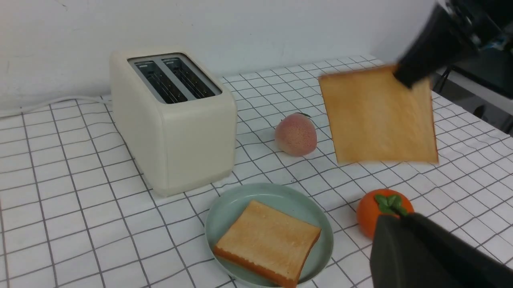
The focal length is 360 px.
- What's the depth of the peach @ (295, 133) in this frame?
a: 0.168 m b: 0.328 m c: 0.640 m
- c: 0.640 m
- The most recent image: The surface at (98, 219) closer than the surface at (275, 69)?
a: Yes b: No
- a: Yes
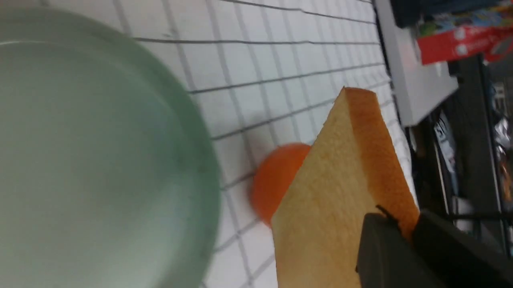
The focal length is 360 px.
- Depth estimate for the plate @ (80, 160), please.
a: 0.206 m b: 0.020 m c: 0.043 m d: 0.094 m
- a: 0.206 m
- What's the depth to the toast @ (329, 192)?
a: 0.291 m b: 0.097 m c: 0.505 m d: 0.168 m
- d: 0.168 m
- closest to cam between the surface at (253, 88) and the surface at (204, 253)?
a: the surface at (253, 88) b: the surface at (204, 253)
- b: the surface at (204, 253)
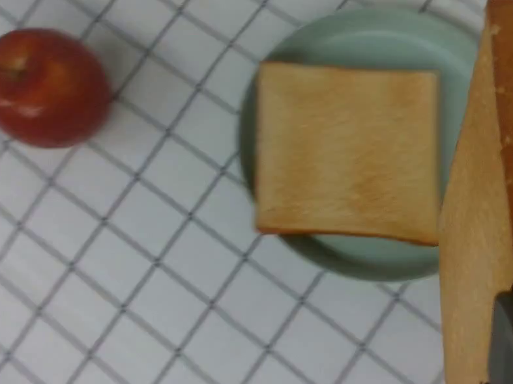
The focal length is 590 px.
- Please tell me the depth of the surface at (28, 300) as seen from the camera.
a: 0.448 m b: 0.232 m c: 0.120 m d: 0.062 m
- a: 0.448 m
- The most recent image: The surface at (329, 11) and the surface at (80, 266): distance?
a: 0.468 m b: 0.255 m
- b: 0.255 m
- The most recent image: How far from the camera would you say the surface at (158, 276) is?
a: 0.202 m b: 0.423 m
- b: 0.423 m
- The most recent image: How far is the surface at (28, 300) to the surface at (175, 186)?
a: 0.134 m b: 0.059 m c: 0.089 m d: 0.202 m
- a: 0.134 m
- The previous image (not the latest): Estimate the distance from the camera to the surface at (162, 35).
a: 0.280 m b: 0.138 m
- a: 0.280 m
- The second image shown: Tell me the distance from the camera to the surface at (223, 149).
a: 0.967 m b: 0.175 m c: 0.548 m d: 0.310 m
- d: 0.310 m
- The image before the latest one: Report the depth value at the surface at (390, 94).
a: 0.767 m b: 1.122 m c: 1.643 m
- a: 0.767 m
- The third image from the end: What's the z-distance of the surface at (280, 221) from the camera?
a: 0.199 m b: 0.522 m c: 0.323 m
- b: 0.522 m
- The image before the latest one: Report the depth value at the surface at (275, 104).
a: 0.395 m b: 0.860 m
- a: 0.395 m
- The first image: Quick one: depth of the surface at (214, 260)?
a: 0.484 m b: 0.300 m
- a: 0.484 m
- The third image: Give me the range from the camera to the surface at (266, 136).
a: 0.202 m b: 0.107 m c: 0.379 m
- c: 0.379 m
